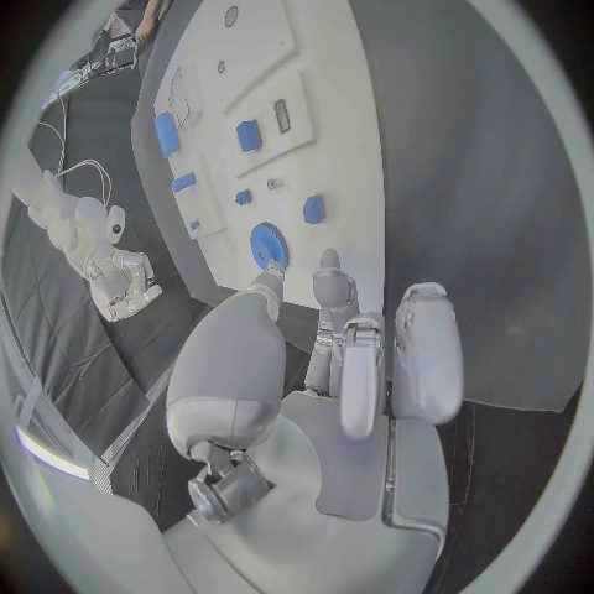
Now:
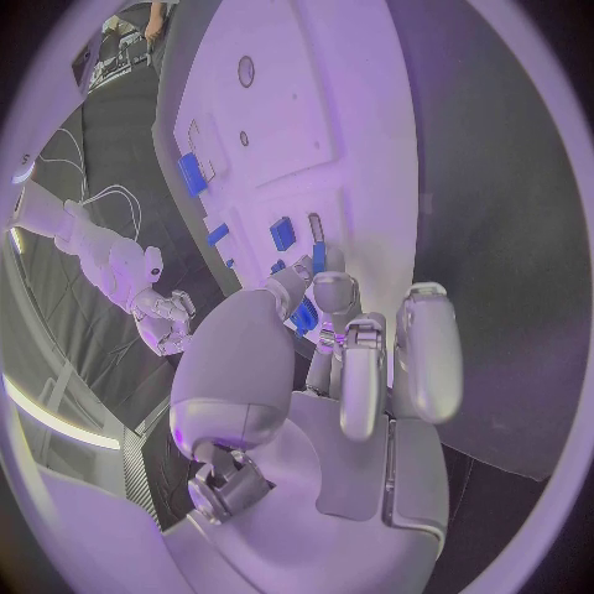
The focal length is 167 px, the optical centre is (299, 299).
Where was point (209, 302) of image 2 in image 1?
[178, 316]
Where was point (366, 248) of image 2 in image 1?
[330, 119]
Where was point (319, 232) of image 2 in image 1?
[284, 118]
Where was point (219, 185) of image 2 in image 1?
[191, 134]
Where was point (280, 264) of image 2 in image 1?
[245, 191]
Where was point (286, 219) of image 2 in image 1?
[253, 121]
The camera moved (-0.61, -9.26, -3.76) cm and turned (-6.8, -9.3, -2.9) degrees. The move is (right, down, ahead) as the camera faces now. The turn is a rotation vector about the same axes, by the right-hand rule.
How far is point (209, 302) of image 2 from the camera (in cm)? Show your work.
Match in image 1: (178, 316)
Lens distortion: too large to triangulate
Depth ≈ 123.5 cm
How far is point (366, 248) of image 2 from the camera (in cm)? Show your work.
Match in image 1: (330, 119)
Lens distortion: too large to triangulate
Depth ≈ 12.0 cm
